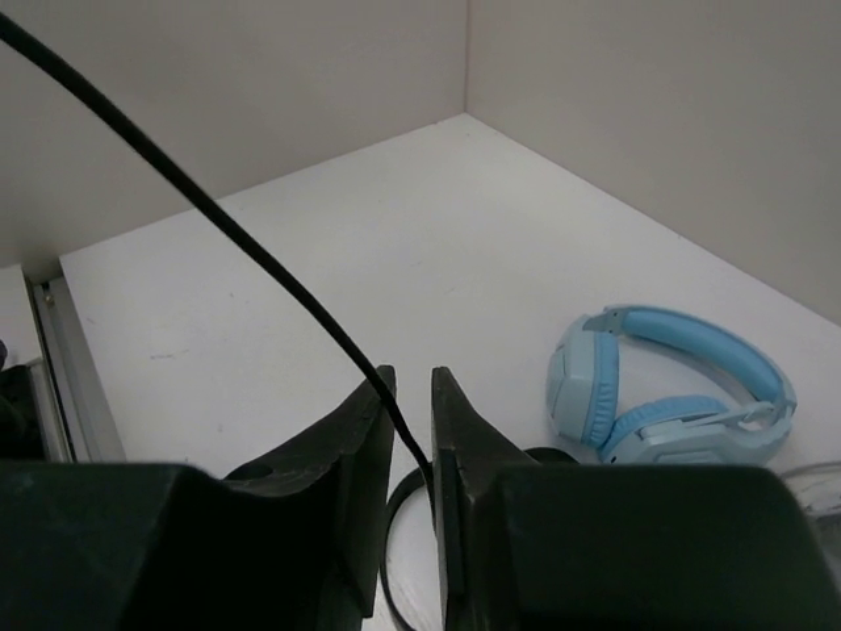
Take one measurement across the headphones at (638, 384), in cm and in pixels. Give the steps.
True size ≈ 21.7 cm
Endpoints: (547, 384), (790, 384)
Size in the image = 790 − 547 = 243 px
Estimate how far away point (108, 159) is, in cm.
64.5
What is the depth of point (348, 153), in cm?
85.6
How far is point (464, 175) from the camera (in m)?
0.81
